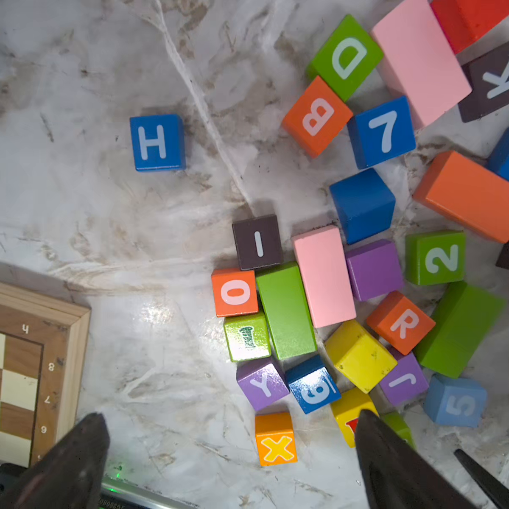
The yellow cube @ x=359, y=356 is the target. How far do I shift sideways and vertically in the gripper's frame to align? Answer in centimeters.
You'd move 8 centimeters to the right and 4 centimeters down.
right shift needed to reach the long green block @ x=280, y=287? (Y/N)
Y
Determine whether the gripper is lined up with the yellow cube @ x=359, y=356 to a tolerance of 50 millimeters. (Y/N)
N
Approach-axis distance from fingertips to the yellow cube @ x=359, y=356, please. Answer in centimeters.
About 8 centimeters along the axis.
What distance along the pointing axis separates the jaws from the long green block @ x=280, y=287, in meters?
0.10 meters more.
